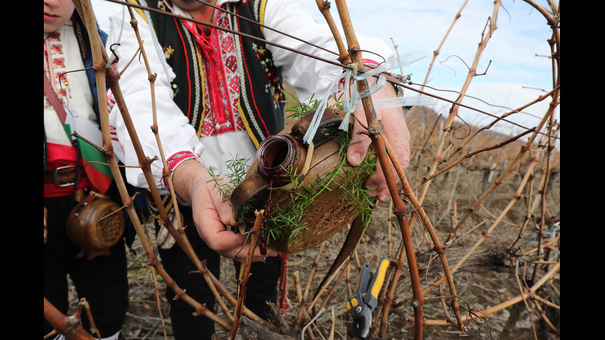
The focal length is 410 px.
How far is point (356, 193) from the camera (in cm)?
72.3
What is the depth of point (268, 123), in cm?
114.6
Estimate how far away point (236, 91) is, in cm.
112.2
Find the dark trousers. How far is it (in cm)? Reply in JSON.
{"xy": [84, 273], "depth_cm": 119.6}
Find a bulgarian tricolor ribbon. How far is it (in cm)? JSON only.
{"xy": [89, 150], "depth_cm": 109.9}
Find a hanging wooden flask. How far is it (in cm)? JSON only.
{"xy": [300, 184], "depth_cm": 65.4}
